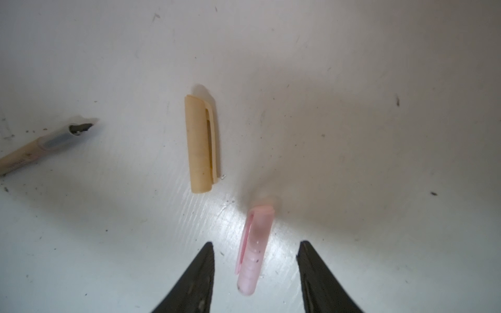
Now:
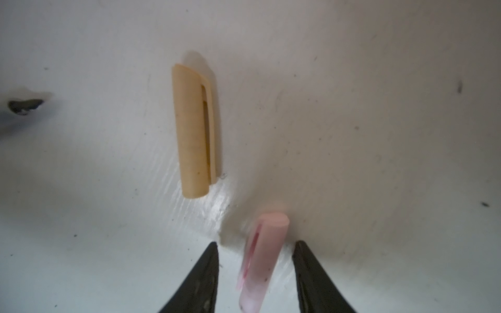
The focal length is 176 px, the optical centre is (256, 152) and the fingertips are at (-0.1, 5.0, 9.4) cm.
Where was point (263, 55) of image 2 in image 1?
[250, 85]
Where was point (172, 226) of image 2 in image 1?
[183, 219]
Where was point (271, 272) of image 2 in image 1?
[262, 254]
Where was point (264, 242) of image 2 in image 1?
[255, 230]
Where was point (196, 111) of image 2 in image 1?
[201, 127]
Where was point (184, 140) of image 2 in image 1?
[192, 149]
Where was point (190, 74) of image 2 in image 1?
[197, 101]
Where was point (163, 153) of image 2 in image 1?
[177, 160]
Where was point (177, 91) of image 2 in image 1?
[188, 113]
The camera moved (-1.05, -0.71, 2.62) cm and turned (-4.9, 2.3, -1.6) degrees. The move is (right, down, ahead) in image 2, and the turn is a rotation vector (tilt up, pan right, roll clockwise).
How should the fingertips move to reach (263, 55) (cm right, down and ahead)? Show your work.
In image 1: (250, 85)
Lens distortion: small, but non-square pixels can throw off triangulation
Estimated depth ~ 8.0 cm
Right of the camera ~ 0.3 cm
Down from the camera ~ -4.1 cm
From the fingertips = (right, down, depth) - fingertips = (0.3, -4.1, 8.0) - (-0.1, 5.0, 9.4) = (0.4, -9.1, -1.4) cm
Between the fingers? no
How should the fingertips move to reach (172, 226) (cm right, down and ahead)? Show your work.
In image 1: (183, 219)
Lens distortion: small
With the camera's turn undone = (183, 219) rotated by (4.9, -2.3, 1.6) degrees = (175, 201)
Shift in y = 201 - 226 = -25 px
Pixels from centre = 201 - 152 = 49 px
Depth = (focal length * move down - pixels from centre * move ahead) / shift = (176 * (-0.71) - 49 * 2.62) / (-25) = (-124.96 - 128.38) / (-25) = -253.34 / (-25) = 10.1 cm
Right of the camera ~ -4.8 cm
Down from the camera ~ 4.0 cm
From the fingertips = (right, down, depth) - fingertips = (-4.8, 4.0, 10.1) - (-0.1, 5.0, 9.4) = (-4.7, -1.0, 0.7) cm
Between the fingers? maybe
